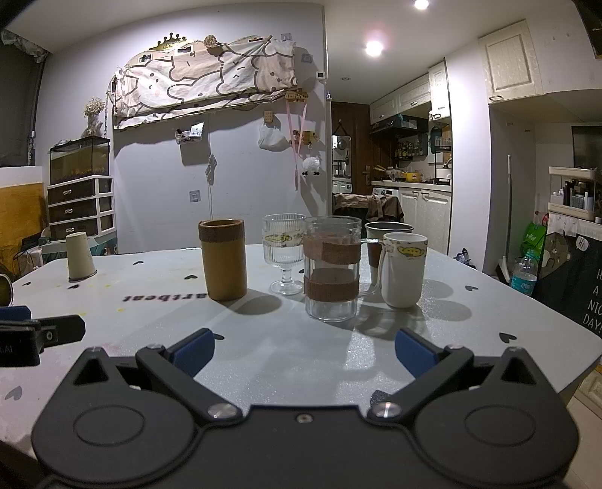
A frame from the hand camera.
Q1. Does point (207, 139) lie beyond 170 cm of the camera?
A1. No

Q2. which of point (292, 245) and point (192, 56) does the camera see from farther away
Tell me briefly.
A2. My answer is point (192, 56).

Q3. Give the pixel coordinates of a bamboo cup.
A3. (223, 260)

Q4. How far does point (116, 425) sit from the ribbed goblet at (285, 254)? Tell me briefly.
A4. roughly 37.2 cm

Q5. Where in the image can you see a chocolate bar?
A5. I can't answer that: there isn't a chocolate bar in the photo.

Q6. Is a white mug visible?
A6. Yes

